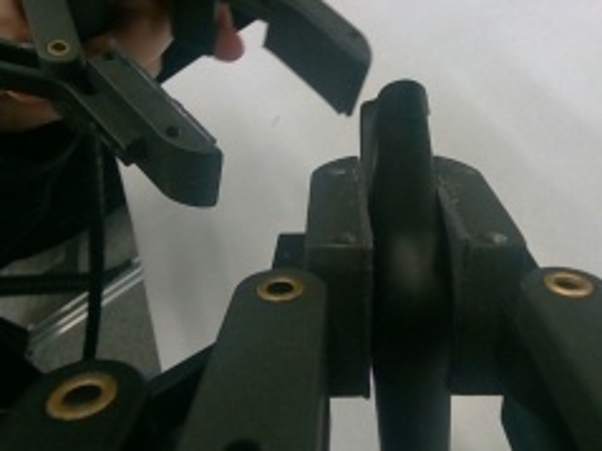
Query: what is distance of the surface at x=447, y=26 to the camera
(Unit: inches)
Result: 15.0 inches
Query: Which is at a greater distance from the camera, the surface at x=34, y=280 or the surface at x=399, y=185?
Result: the surface at x=34, y=280
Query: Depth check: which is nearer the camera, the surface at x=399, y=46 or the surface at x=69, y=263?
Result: the surface at x=399, y=46
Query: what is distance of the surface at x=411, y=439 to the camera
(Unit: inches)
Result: 3.6 inches
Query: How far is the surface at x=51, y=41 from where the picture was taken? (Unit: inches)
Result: 5.5 inches
